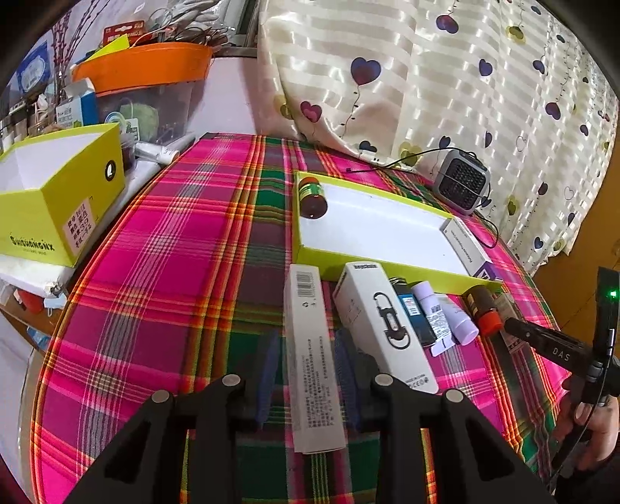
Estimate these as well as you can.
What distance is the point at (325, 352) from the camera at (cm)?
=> 12.6
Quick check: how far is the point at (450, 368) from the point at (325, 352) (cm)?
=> 13.4
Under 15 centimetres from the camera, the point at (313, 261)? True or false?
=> false
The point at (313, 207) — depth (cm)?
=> 25.9
